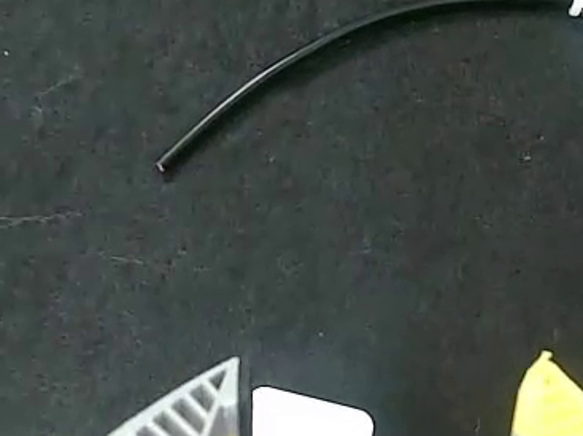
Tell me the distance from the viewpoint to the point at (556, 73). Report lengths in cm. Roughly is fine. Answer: 21 cm or so.
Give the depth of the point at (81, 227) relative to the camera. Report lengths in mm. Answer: The point at (81, 227) sits about 185 mm away.
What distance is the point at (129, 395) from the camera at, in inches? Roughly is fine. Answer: 7 in from the camera.
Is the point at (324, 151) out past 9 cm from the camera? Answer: Yes
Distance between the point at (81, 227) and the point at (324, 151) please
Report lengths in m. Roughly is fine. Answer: 0.07 m
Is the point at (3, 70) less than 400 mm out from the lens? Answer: Yes
